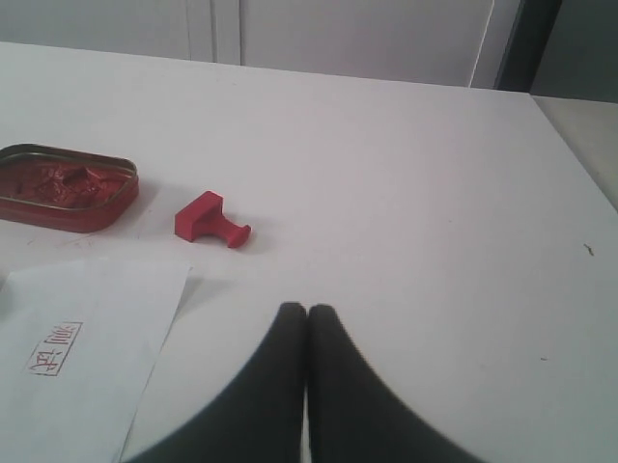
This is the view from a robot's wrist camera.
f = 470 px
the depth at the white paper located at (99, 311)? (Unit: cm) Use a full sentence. From the lens, the white paper located at (99, 311) is about 32.5 centimeters away.
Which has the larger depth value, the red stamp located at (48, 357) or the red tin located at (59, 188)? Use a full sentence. Depth comparison of the red stamp located at (48, 357) and the red tin located at (59, 188): the farther is the red tin.
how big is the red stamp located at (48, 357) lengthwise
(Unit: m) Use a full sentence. The actual length of the red stamp located at (48, 357) is close to 0.036 meters.
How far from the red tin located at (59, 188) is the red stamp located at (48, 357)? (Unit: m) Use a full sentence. From the red stamp located at (48, 357) to the red tin located at (59, 188) it is 0.166 meters.
